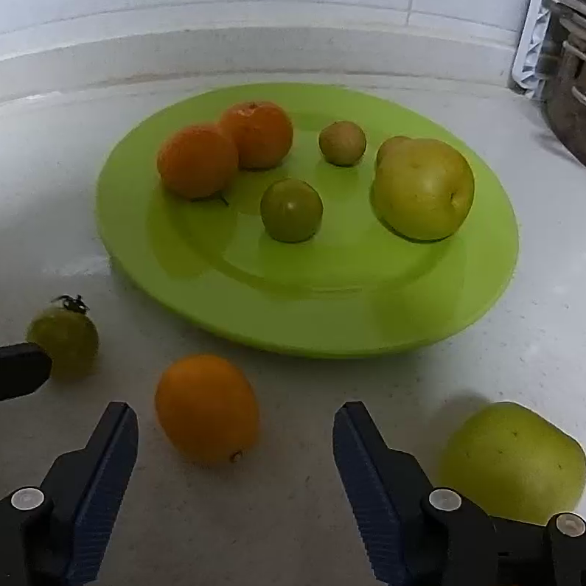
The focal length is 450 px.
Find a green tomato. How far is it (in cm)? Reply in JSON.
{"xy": [64, 340], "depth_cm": 15.4}
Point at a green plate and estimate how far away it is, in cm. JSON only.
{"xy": [302, 313], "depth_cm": 17.2}
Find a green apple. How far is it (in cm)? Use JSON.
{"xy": [512, 464], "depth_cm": 10.1}
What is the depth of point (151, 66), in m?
0.338
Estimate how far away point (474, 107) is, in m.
0.334
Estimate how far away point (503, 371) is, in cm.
16.7
